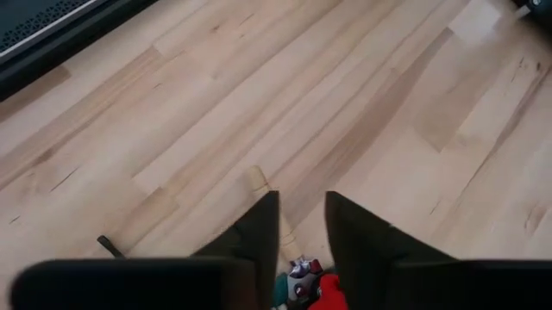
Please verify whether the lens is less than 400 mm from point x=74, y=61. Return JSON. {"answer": true}
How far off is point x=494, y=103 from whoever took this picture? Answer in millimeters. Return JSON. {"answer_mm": 347}
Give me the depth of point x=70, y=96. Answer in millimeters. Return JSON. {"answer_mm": 263}
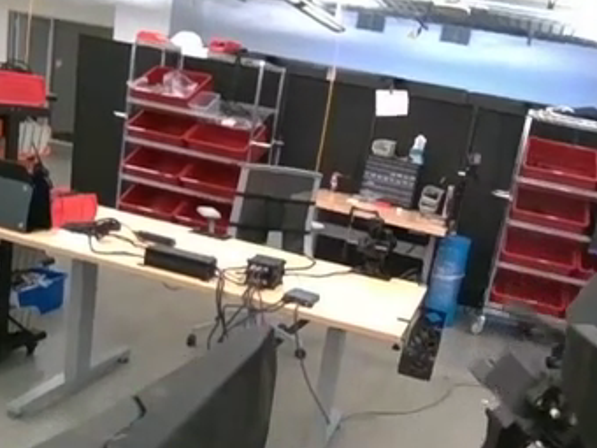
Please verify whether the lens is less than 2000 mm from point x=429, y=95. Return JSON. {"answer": false}
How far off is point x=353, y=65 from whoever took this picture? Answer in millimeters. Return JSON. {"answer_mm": 5404}
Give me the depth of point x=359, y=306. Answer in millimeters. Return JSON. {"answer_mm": 2124}
